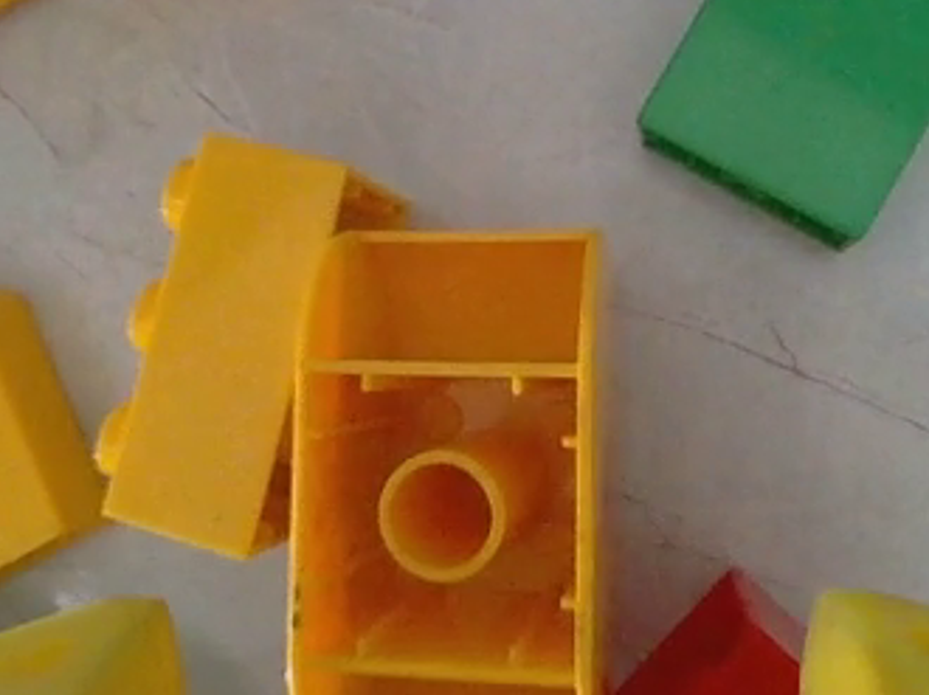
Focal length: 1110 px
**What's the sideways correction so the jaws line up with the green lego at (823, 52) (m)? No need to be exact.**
0.04 metres to the right

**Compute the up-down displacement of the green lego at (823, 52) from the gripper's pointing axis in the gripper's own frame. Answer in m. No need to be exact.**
0.03 metres up

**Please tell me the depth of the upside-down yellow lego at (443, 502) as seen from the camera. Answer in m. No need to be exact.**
around 0.12 metres

